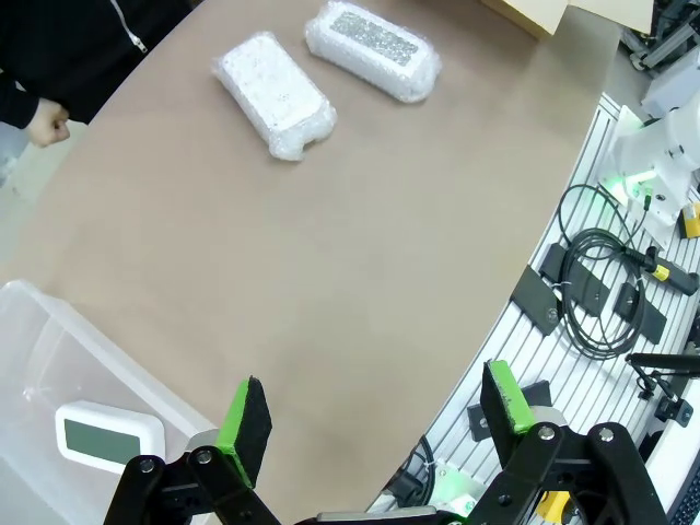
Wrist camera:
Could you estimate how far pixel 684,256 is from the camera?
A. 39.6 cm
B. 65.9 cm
B
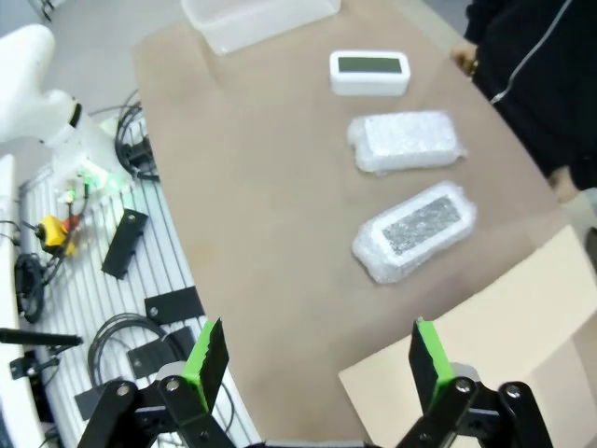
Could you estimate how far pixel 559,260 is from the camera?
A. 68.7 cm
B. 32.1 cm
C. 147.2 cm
B
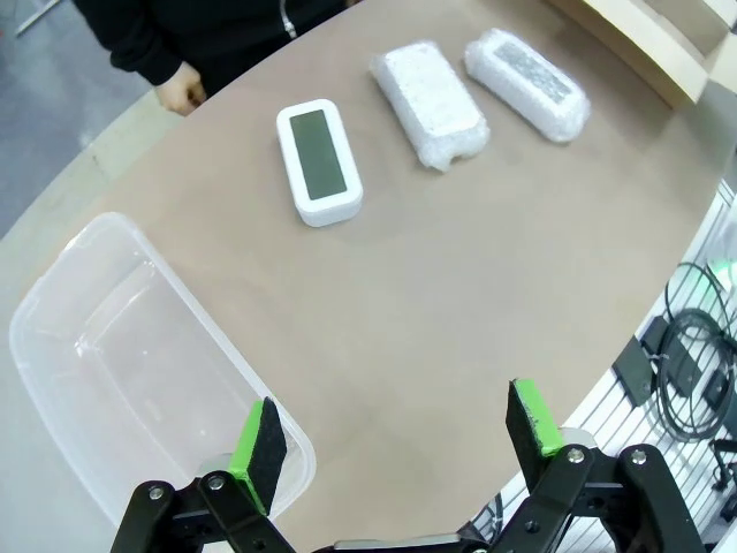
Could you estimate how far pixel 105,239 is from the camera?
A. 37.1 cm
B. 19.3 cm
A
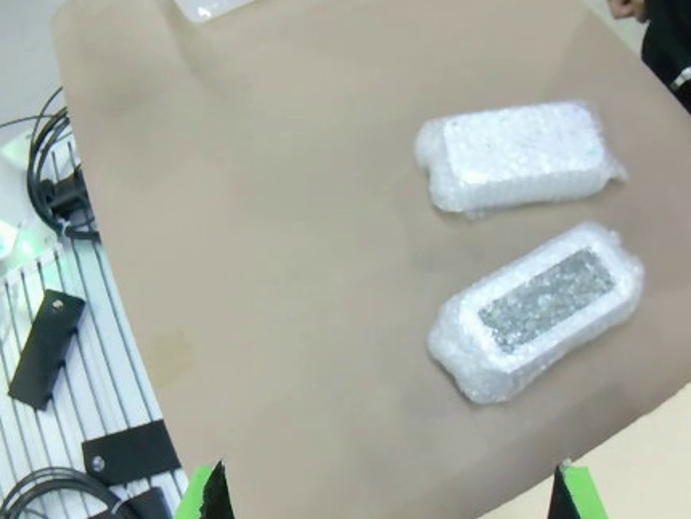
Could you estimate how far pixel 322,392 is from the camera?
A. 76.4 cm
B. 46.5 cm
B
